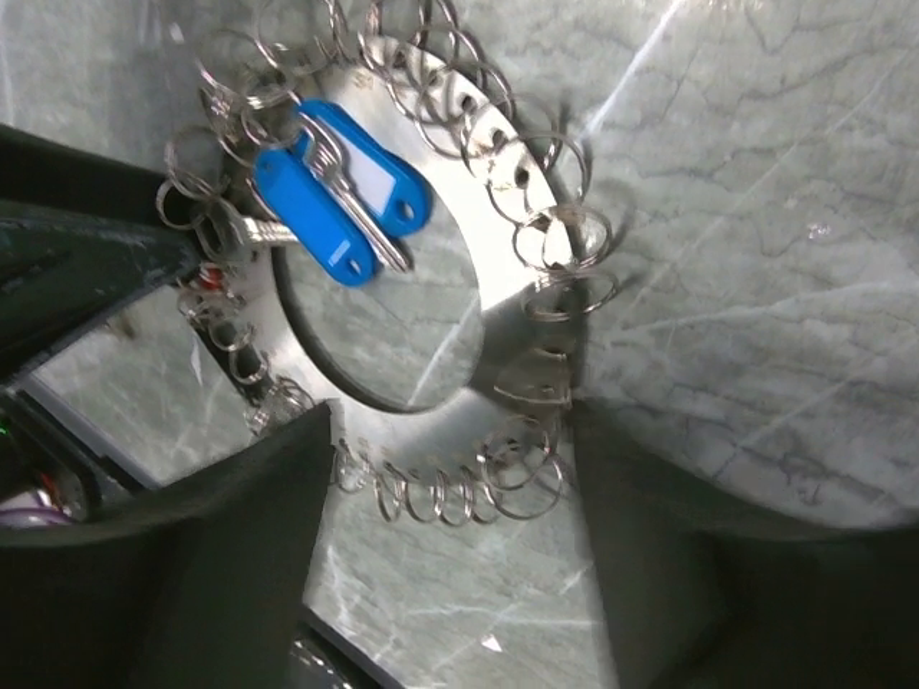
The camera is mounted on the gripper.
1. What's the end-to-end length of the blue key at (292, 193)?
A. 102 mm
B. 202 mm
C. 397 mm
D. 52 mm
D
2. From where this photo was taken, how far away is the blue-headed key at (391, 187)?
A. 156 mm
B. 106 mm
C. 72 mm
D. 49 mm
A
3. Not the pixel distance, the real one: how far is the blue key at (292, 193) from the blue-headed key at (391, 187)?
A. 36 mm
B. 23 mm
A
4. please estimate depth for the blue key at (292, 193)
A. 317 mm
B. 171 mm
B
